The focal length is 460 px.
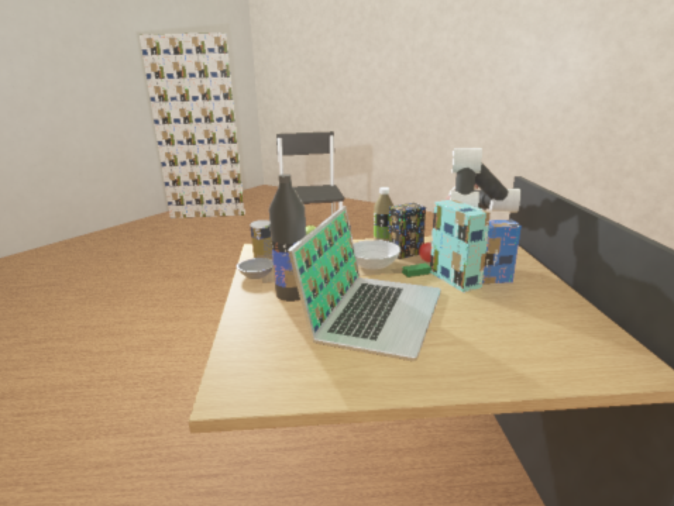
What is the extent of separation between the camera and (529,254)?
4.824ft

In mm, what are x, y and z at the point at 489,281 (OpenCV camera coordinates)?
(409, 76, 1237)

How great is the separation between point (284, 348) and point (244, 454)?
0.881 metres

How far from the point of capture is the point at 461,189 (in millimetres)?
1290

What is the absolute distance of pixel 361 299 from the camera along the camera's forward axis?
114.1cm

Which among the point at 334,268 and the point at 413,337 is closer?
the point at 413,337

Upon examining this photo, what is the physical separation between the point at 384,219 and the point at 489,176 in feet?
1.113

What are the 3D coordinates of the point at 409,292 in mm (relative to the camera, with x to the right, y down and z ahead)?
(185, 101, 1174)

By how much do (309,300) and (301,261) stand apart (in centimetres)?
8.7

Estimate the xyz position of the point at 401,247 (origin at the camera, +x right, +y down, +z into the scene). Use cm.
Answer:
(19.4, -1.6, 139.4)

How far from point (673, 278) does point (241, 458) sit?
4.598 feet

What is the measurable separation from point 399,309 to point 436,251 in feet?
0.831

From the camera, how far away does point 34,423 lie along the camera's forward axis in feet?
5.926

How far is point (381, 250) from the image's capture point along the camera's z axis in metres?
1.414

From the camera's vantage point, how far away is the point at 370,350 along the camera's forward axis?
3.073 feet

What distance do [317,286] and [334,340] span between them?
0.407ft

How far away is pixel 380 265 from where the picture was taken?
4.270 ft

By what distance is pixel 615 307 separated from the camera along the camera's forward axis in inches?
41.93

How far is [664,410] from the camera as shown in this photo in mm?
923
